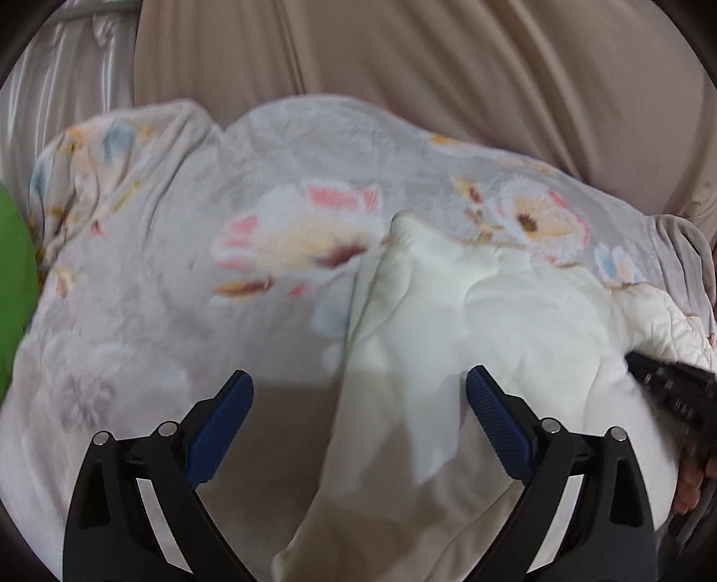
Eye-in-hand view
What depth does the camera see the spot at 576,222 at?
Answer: 35.1 cm.
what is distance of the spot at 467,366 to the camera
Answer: 12.4 cm.
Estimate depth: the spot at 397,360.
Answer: 12.7 cm.
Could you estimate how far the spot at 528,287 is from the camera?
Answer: 15.1 cm.
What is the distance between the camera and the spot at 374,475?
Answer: 10.2 cm.
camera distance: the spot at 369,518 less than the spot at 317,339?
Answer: Yes.
